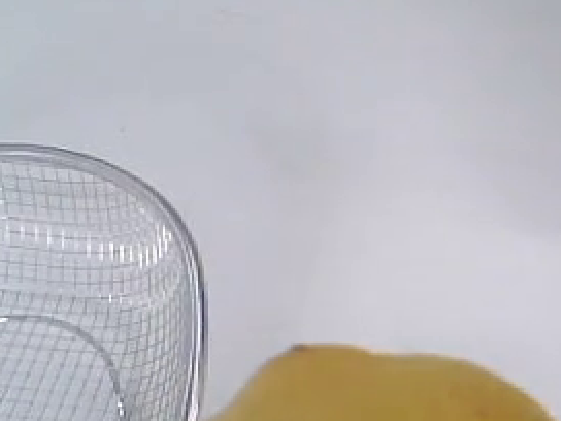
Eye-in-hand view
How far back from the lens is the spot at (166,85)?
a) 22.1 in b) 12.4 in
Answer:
a
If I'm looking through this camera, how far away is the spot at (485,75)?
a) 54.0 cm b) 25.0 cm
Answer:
a
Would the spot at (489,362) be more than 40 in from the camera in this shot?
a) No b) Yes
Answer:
a
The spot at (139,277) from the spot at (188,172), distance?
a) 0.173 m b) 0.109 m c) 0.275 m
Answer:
b
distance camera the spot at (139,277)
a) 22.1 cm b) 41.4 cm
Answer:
b
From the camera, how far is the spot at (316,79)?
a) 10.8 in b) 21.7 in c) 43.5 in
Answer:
b
